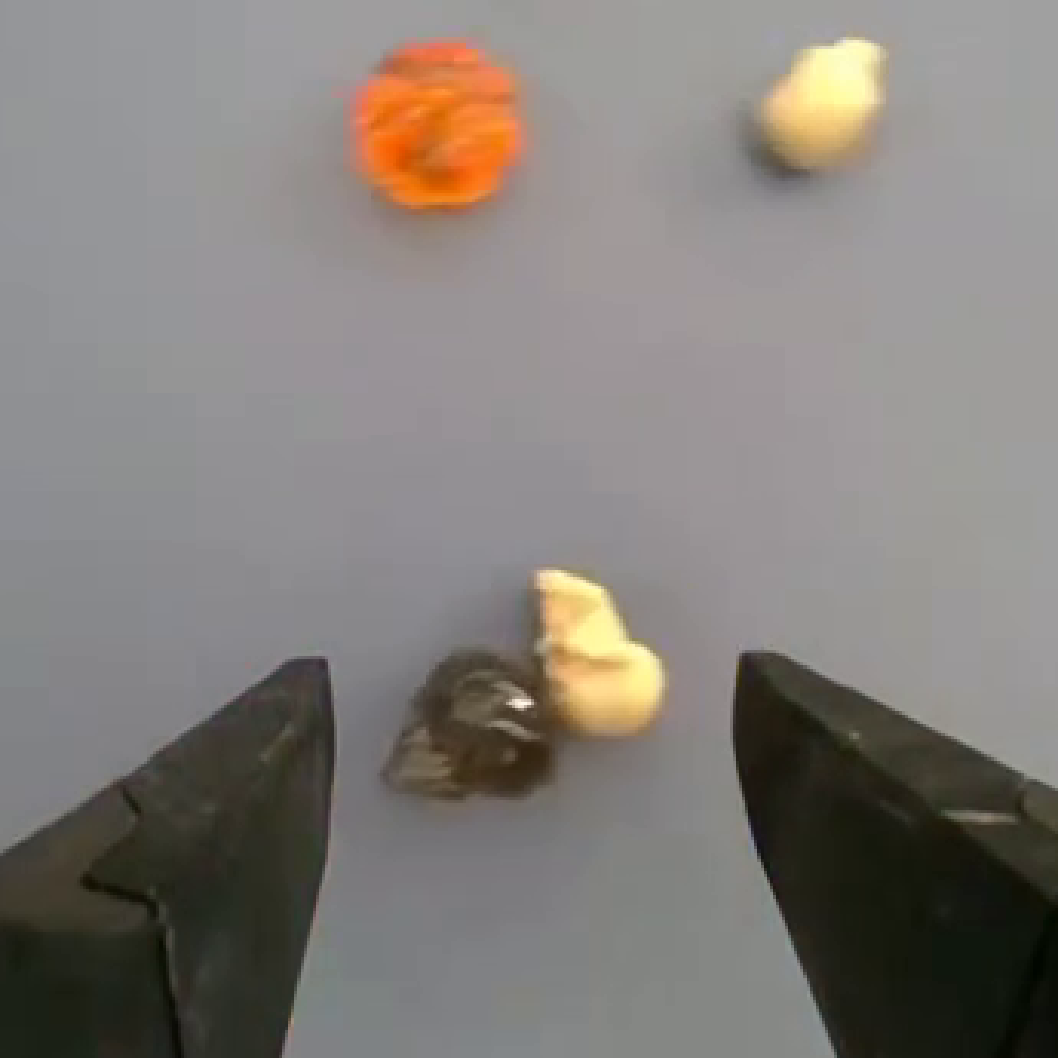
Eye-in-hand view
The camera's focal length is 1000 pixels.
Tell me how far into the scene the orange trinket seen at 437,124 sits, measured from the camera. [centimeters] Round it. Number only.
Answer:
14
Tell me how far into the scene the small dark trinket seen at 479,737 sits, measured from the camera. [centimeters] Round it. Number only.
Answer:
13
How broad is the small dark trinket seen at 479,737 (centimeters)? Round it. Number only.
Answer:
2
